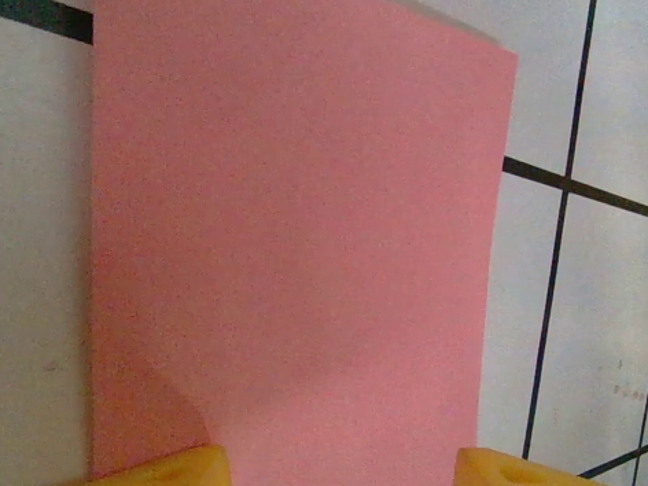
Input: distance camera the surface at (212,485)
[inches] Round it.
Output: ~3in
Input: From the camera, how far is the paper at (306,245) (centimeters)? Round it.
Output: ~10cm
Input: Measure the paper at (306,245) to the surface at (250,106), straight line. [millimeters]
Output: ~26mm
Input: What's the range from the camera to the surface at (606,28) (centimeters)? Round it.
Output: ~17cm
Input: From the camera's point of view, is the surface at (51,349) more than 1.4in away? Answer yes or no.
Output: Yes
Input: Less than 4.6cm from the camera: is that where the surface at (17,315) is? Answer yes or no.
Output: No
